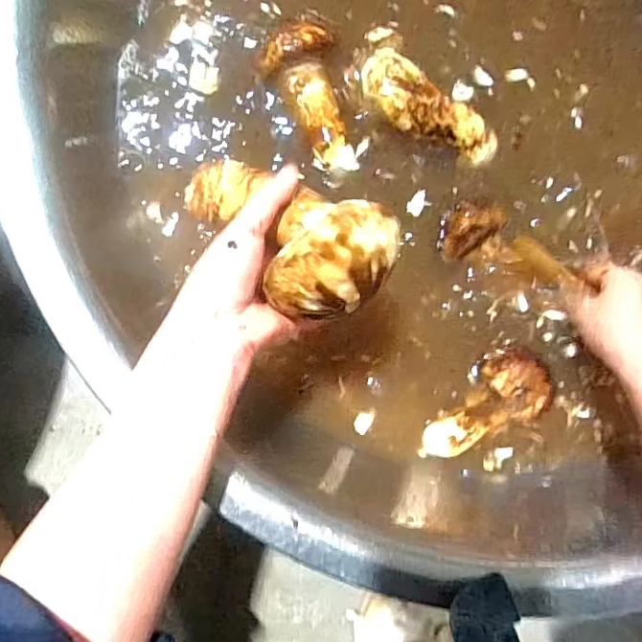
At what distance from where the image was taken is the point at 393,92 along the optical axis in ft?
1.50

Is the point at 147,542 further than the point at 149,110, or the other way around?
the point at 149,110

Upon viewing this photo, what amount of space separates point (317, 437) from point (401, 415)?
0.253ft

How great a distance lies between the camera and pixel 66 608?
251mm

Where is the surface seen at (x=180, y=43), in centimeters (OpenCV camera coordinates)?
(-11.9, -23.4, 45.5)

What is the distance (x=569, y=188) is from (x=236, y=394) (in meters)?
0.36

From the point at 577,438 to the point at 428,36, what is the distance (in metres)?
0.39

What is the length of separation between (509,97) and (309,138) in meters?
0.19

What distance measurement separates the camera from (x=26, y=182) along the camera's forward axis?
338 millimetres

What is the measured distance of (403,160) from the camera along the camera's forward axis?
481mm

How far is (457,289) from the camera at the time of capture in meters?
0.48

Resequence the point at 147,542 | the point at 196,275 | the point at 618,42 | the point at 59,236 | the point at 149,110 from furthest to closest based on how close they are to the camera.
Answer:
the point at 618,42 > the point at 149,110 > the point at 59,236 > the point at 196,275 > the point at 147,542

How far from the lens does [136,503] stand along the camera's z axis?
277mm

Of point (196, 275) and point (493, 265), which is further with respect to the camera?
point (493, 265)

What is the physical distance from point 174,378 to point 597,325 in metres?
0.34

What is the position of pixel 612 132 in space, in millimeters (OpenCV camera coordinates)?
(270, -174, 499)

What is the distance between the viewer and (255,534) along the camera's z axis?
345 mm

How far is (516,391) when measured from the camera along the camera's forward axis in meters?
0.47

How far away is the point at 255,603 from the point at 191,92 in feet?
1.58

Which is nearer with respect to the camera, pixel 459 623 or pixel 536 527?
pixel 459 623

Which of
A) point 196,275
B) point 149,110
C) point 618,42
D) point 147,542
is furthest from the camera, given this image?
point 618,42

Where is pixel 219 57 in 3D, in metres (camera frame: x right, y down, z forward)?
(-0.086, -0.223, 0.456)

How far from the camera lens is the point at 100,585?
10.20 inches
